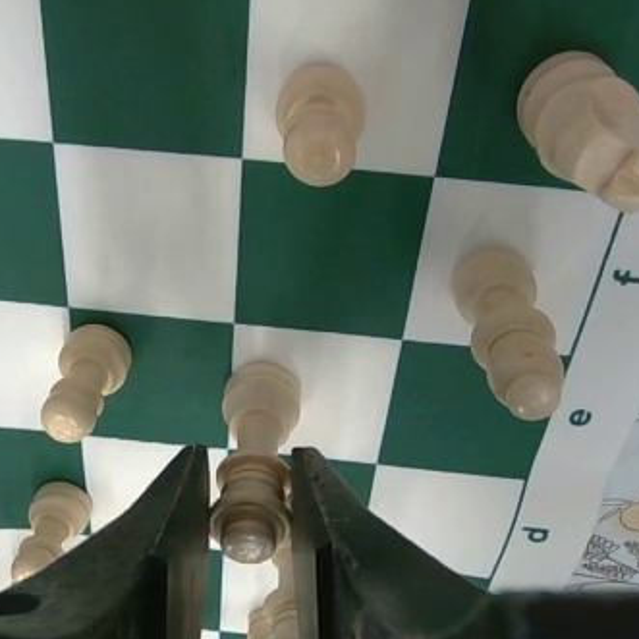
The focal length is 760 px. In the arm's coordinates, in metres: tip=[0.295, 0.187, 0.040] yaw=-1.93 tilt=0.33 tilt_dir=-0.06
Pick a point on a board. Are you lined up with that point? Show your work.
Board: pixel (151, 16)
Where the gripper would land: (246, 469)
Offset right in the picture ≈ -0.019 m
Offset up in the picture ≈ 0.078 m
Picture right, in the arm's axes = (cos(yaw), sin(yaw)) = (cos(-1.93), sin(-1.93)) = (-0.352, -0.936)
Picture up, in the arm's axes = (-sin(yaw), cos(yaw)) = (0.936, -0.352)
Move = offset right * picture right + offset up * picture up = -0.019 * (-0.352, -0.936) + 0.078 * (0.936, -0.352) = (0.080, -0.010) m
New position = tip + move = (0.295, 0.187) + (0.080, -0.010) = (0.375, 0.177) m
Distance to move = sqrt(0.080^2 + (-0.010)^2) = 0.081 m
Lined up (within 0.02 m)? 0.081 >= 0.02, so no
